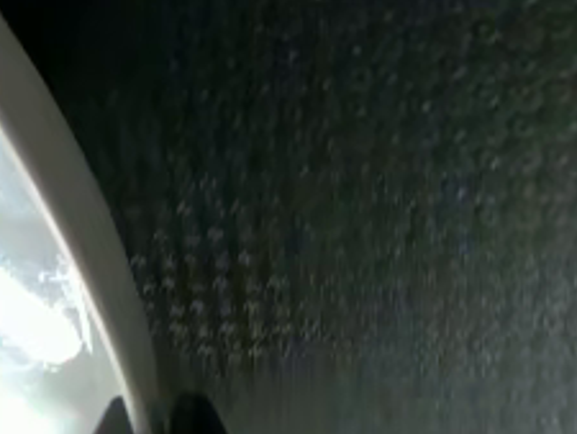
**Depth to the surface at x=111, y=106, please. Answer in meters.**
0.130

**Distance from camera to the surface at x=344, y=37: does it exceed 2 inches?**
Yes.

